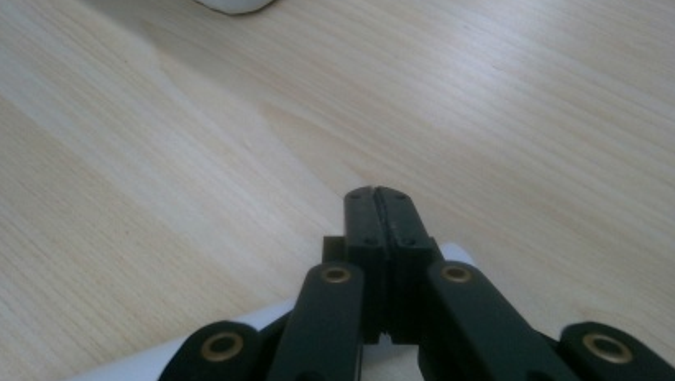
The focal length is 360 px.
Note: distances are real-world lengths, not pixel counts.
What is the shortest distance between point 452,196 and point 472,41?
9.6 cm

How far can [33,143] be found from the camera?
148mm

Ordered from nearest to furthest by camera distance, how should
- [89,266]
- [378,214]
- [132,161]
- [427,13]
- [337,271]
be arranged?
[337,271] < [378,214] < [89,266] < [132,161] < [427,13]

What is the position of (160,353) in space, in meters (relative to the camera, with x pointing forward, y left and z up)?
(0.108, 0.054, -0.050)

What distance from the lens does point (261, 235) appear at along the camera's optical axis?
0.135 metres

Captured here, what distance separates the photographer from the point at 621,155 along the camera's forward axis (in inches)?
6.33

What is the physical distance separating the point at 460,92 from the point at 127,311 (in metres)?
0.166

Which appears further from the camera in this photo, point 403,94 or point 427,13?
point 427,13

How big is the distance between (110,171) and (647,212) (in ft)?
0.731

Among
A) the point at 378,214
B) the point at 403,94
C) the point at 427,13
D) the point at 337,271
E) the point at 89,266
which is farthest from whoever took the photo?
the point at 427,13

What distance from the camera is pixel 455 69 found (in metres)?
0.180

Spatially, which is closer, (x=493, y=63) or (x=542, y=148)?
(x=542, y=148)

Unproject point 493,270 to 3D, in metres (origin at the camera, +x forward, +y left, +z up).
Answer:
(0.133, -0.059, -0.030)

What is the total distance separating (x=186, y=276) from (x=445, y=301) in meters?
0.097

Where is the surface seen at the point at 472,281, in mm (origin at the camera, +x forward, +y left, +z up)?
(69, -26, -18)

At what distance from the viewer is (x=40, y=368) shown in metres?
0.112

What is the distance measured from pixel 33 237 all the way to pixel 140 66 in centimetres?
8.8

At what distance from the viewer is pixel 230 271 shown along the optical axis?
0.420 ft

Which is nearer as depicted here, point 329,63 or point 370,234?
point 370,234

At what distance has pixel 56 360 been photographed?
0.113 metres

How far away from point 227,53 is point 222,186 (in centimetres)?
7.5

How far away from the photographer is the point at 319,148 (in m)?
0.154

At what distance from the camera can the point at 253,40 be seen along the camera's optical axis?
0.182 meters
